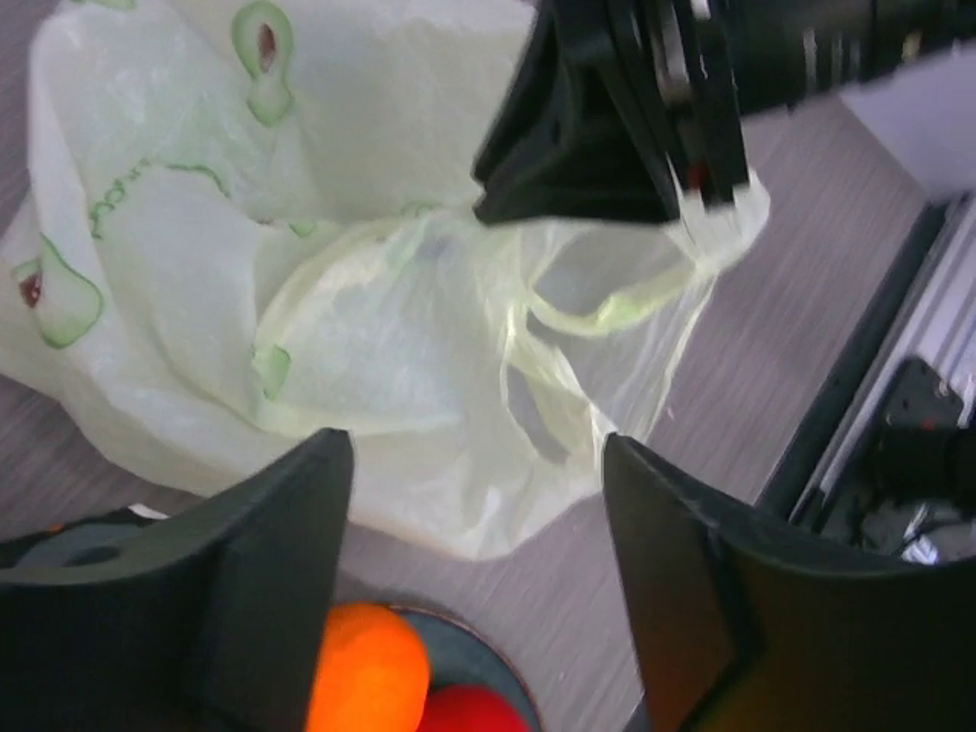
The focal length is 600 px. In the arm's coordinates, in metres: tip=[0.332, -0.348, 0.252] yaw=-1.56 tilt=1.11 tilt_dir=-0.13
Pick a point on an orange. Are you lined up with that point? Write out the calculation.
Orange: at (371, 687)
Where the gripper would land if lowered vertically: (402, 466)
Offset right in the picture ≈ -0.007 m
Offset up in the picture ≈ -0.098 m
Picture right, in the arm's axes = (cos(yaw), sin(yaw)) = (cos(-1.56), sin(-1.56)) = (0.011, -1.000)
Picture up, in the arm's axes = (-sin(yaw), cos(yaw)) = (1.000, 0.011)
Move = offset right × picture right + offset up × picture up = -0.007 × (0.011, -1.000) + (-0.098) × (1.000, 0.011) = (-0.098, 0.006) m
New position = tip + move = (0.332, -0.348) + (-0.098, 0.006) = (0.234, -0.342) m
Length of the move = √((-0.098)² + 0.006²) = 0.098 m
Lined up (within 0.02 m)? 0.098 ≥ 0.02, so no
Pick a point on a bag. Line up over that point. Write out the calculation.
Bag: at (249, 258)
Where the gripper would land if lowered vertically: (402, 466)
Offset right in the picture ≈ -0.070 m
Offset up in the picture ≈ 0.090 m
Picture right, in the arm's axes = (cos(yaw), sin(yaw)) = (cos(-1.56), sin(-1.56)) = (0.011, -1.000)
Picture up, in the arm's axes = (-sin(yaw), cos(yaw)) = (1.000, 0.011)
Move = offset right × picture right + offset up × picture up = -0.070 × (0.011, -1.000) + 0.090 × (1.000, 0.011) = (0.089, 0.071) m
New position = tip + move = (0.332, -0.348) + (0.089, 0.071) = (0.421, -0.277) m
Length of the move = √(0.089² + 0.071²) = 0.114 m
Already lined up (within 0.02 m)? 0.114 ≥ 0.02, so no
